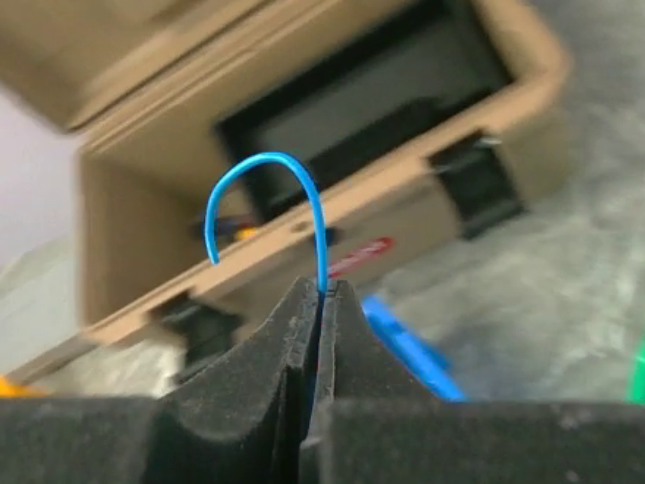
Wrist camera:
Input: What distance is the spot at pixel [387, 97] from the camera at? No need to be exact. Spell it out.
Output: sixty-two centimetres
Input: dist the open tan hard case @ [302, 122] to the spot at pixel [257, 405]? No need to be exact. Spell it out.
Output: sixty centimetres
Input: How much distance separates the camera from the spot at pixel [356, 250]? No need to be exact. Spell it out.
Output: fifty-six centimetres
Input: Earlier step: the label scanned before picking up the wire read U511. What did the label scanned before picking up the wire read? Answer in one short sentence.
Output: The label read U511.
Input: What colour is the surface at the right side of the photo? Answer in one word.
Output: Grey
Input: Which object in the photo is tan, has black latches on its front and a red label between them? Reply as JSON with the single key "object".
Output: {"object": "hard case"}
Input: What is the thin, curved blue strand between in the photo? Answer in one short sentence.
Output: It is between the dark jaws of the gripper.
